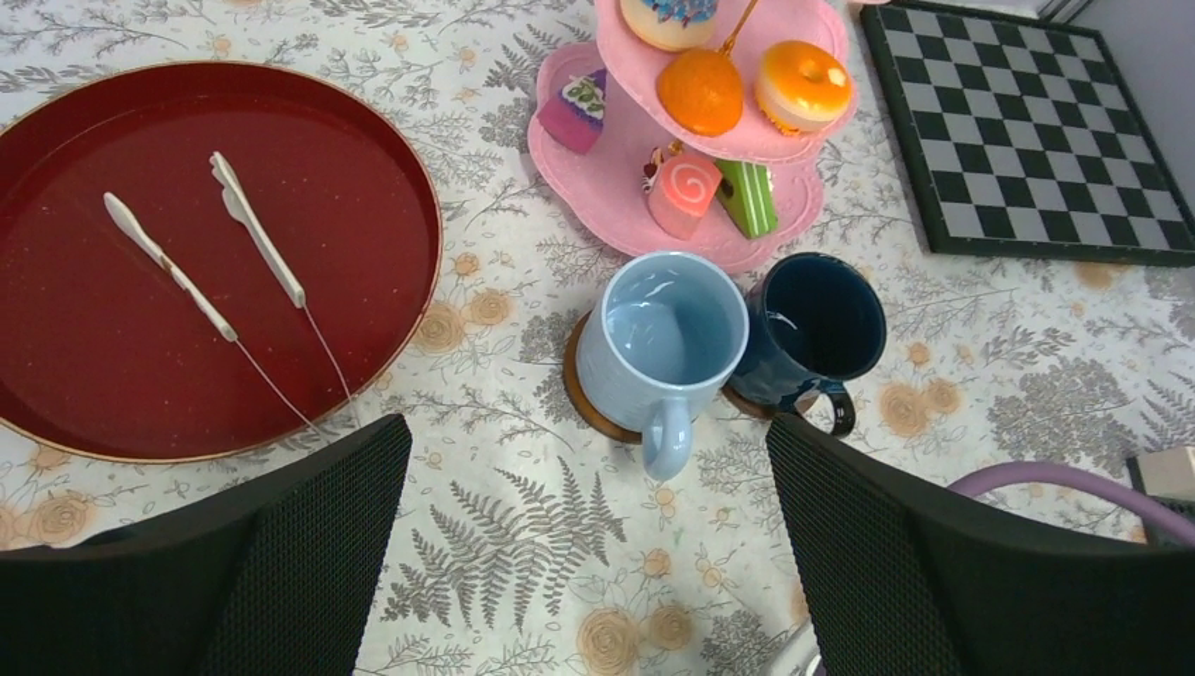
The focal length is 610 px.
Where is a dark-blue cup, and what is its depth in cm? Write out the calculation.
Pixel: (815, 313)
Edges: (749, 315), (876, 361)
Size in pixels = sqrt((876 - 749)**2 + (361 - 315)**2) = 135 px
True size ~ 8.9 cm
Depth = focal length * true size / size in pixels = 610 * 8.9 / 135 = 40.2 cm
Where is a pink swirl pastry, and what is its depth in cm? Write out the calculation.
Pixel: (686, 179)
Edges: (652, 180), (707, 205)
Size in pixels = sqrt((707 - 652)**2 + (205 - 180)**2) = 60 px
True size ~ 4.7 cm
Depth = focal length * true size / size in pixels = 610 * 4.7 / 60 = 47.8 cm
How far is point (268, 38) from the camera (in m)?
0.495
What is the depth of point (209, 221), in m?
0.423
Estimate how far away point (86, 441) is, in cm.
35.5
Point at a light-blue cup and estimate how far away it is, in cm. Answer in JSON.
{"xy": [661, 345], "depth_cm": 44.2}
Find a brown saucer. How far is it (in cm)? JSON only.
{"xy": [586, 411], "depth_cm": 41.8}
